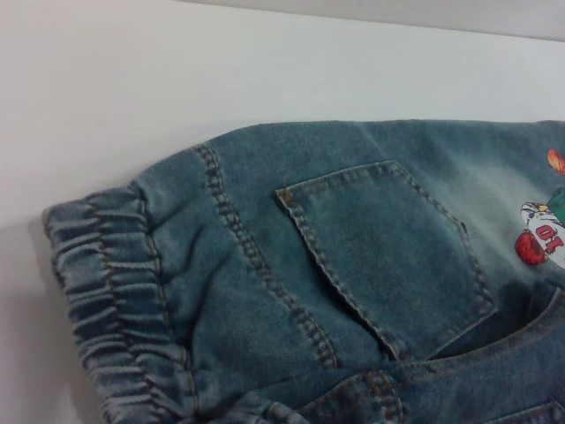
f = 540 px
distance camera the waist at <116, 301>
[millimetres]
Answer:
Around 225 mm.
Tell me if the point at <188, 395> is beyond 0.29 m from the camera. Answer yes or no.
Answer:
No.
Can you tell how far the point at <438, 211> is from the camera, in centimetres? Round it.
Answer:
It's about 37 cm away.
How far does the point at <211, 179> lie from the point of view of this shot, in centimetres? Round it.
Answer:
I'd estimate 28 cm.
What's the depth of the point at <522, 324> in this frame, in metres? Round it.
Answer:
0.34 m or so.
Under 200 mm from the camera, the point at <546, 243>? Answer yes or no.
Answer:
No.
